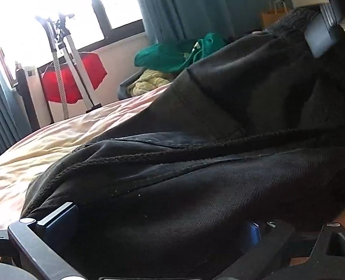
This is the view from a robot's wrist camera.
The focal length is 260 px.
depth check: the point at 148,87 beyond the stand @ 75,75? Yes.
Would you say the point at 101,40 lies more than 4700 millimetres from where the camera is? No.
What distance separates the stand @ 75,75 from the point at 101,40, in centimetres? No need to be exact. Approximately 67 centimetres.
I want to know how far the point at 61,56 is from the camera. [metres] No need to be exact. Approximately 1.37 metres.
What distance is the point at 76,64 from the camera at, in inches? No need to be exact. Approximately 51 inches.
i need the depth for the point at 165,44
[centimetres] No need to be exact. Approximately 175 centimetres.
